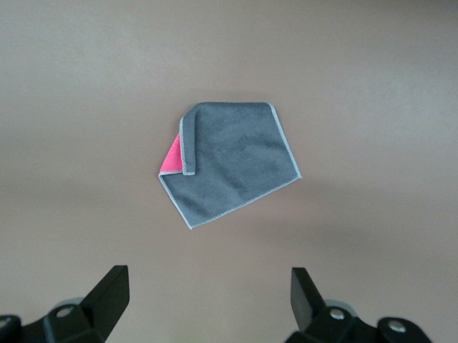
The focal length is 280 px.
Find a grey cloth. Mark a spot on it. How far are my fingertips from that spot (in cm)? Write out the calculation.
Where the fingertips would meet: at (212, 273), depth ~ 16.4 cm
Grey cloth: at (237, 158), depth ~ 51.4 cm
Forward = object depth - fingertip depth = 51.4 - 16.4 = 35.0 cm
Right of the fingertips ~ 2.4 cm
Down from the fingertips ~ -8.5 cm
Straight-line distance = sqrt(forward**2 + right**2 + down**2) = sqrt(35.0**2 + 2.4**2 + (-8.5)**2) = 36.1 cm
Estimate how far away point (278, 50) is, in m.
0.47
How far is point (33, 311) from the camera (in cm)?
57.4
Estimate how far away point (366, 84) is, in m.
0.48
